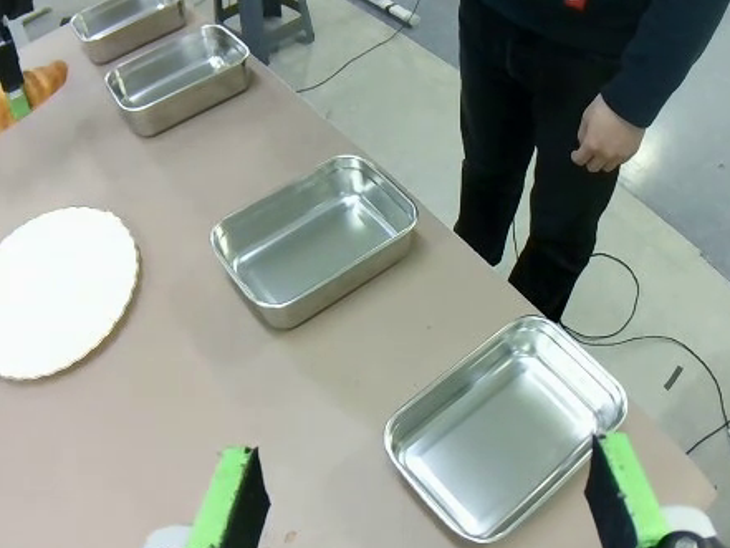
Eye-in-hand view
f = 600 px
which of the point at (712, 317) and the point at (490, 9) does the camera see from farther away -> The point at (712, 317)
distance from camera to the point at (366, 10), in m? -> 2.55 m
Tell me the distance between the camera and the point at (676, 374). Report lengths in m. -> 1.45 m
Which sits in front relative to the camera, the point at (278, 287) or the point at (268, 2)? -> The point at (278, 287)
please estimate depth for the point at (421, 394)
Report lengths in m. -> 0.48 m
